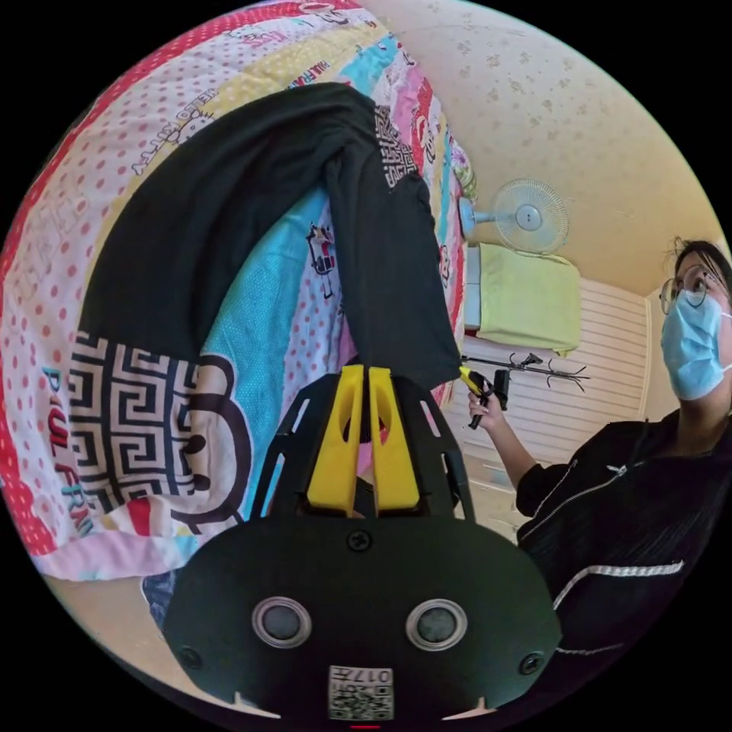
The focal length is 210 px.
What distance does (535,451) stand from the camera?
2.090m

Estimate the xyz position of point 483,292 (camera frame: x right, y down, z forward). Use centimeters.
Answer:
(114.3, -80.8, 186.7)

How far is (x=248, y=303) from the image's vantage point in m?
0.196

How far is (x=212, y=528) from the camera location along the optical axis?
158mm

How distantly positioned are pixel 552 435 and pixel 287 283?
9.973 feet

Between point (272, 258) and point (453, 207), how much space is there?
1.111m

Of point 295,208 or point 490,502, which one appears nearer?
point 295,208

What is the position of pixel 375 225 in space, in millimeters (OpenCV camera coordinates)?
(13, -278, 347)

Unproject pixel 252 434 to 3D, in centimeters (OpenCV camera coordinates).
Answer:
(-13.3, 6.9, 22.1)

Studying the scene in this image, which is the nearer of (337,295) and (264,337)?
(264,337)

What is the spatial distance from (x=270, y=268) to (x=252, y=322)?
63mm

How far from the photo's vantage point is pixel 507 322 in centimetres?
181.9

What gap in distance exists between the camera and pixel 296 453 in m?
0.074

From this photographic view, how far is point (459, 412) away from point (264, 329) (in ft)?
8.865

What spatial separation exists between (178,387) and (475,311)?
88.04 inches

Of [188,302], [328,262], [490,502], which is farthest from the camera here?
[490,502]

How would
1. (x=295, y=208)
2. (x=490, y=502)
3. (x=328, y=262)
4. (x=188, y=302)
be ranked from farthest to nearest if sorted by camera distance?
(x=490, y=502)
(x=328, y=262)
(x=295, y=208)
(x=188, y=302)

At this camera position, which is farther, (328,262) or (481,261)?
(481,261)

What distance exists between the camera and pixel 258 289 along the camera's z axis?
203 millimetres

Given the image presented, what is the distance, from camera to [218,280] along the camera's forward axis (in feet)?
0.511

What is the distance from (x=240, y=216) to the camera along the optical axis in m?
0.154

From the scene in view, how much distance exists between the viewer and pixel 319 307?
0.936 ft

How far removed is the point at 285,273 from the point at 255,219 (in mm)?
73
